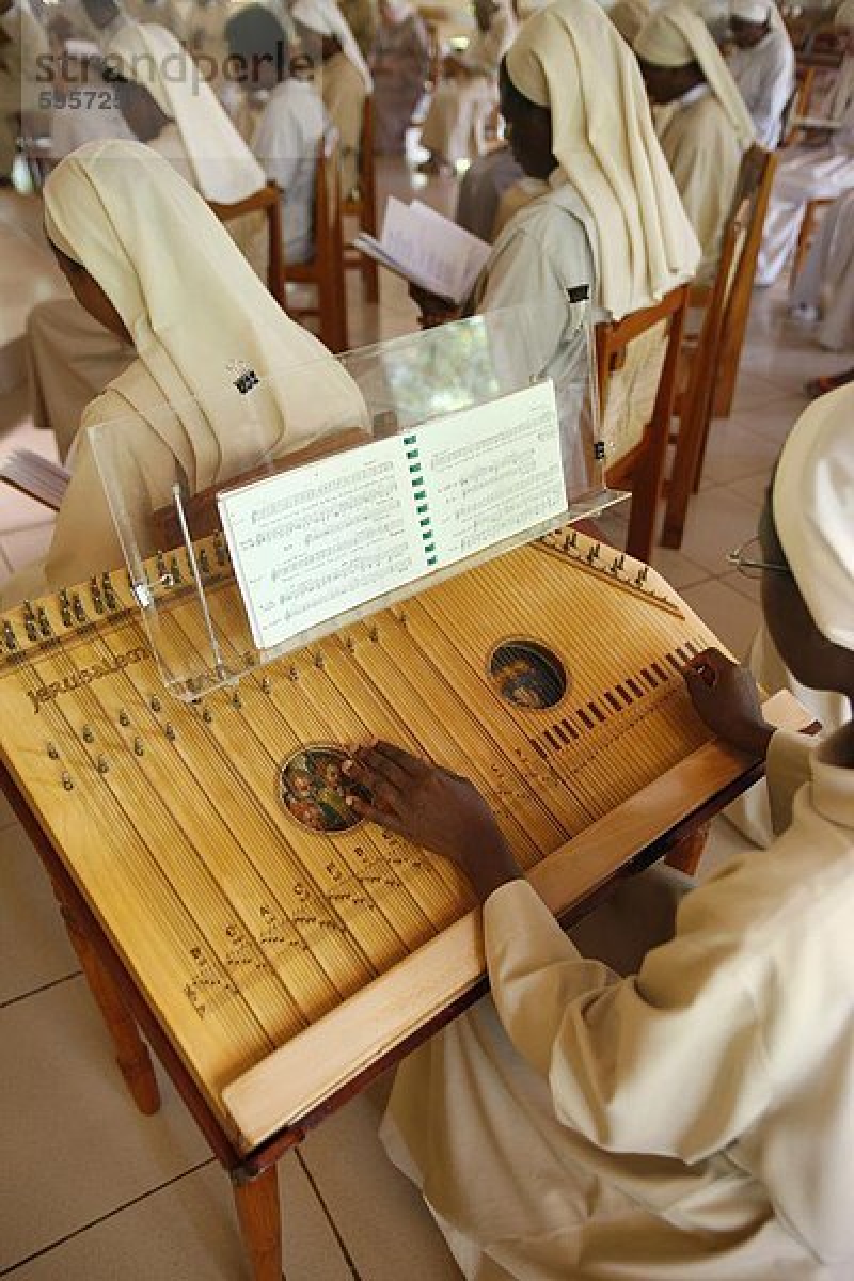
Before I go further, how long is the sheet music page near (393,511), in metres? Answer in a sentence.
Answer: I'd guess 0.36 m.
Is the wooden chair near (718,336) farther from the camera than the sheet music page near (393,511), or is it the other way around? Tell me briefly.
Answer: The wooden chair, by depth.
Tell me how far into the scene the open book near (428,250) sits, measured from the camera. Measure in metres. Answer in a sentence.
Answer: That's 2.23 m.
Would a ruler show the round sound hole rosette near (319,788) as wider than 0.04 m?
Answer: Yes.
